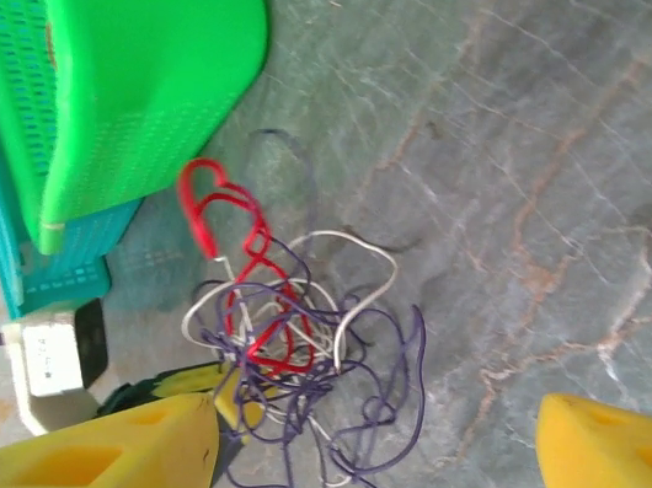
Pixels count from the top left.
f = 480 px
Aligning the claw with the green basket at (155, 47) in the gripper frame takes 8.5 centimetres left and 5.7 centimetres up.
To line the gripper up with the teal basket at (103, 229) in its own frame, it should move 25.0 centimetres left and 11.5 centimetres down.
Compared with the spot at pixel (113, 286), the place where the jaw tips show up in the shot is lower.
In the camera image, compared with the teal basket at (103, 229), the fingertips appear lower.
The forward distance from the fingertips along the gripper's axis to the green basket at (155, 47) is 12.8 centimetres.
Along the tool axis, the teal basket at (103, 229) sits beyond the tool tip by 32.9 centimetres.
